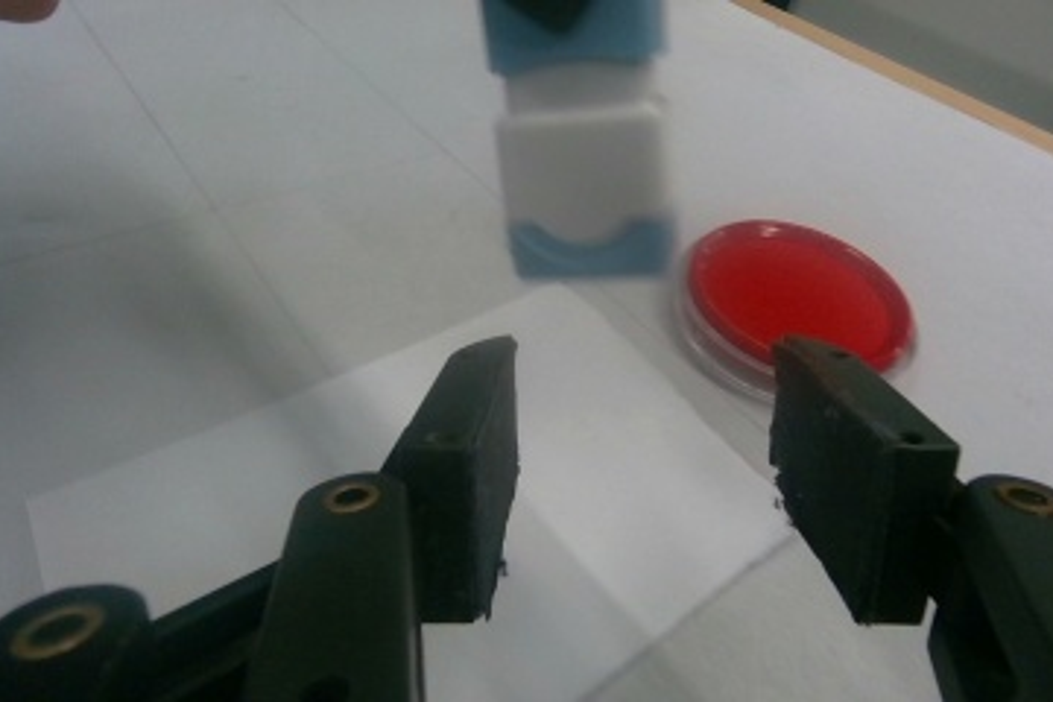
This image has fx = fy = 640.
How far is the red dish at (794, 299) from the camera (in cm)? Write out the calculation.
True span ≈ 7.5 cm
Opposite edges: (690, 288), (909, 299)
Apparent span = √((909 - 690)² + (299 - 288)²) = 219 px
Depth = focal length · true span / apparent span = 640 · 7.5 / 219 = 21.9 cm
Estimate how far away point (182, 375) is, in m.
0.171
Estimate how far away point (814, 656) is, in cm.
14.0
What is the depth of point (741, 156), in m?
0.298
